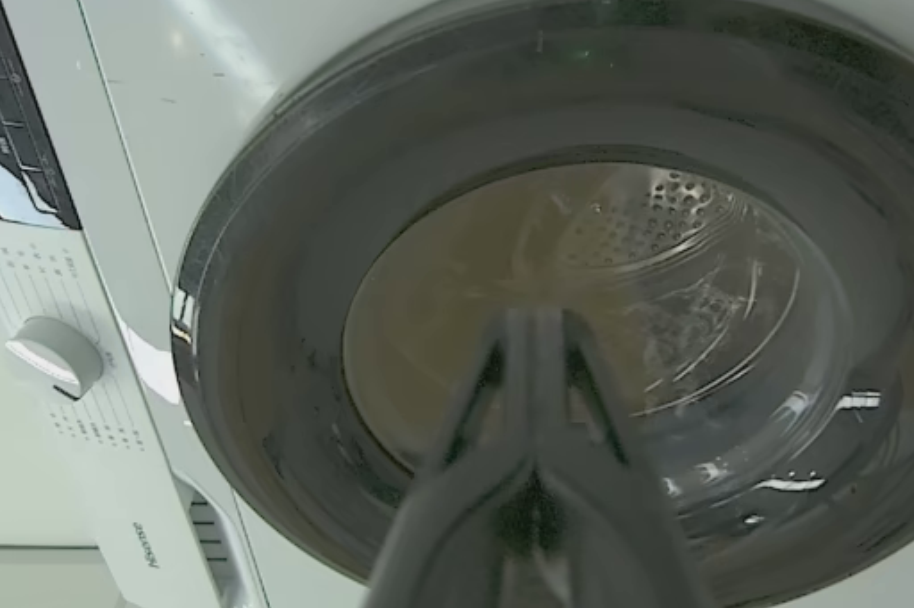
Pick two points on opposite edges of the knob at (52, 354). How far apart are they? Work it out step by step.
Actual size ≈ 5.3 cm
Endpoints: (16, 333), (96, 380)
Size in pixels = √((96 − 16)² + (380 − 333)²) = 93 px
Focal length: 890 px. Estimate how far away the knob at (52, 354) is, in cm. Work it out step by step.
Depth = focal length × actual size / size in pixels = 890 × 5.3 / 93 = 50.7 cm
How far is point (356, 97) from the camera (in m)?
0.375
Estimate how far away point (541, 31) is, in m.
0.361
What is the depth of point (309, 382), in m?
0.528
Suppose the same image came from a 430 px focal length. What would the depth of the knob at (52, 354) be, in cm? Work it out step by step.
Depth = focal length × actual size / size in pixels = 430 × 5.3 / 93 = 24.5 cm
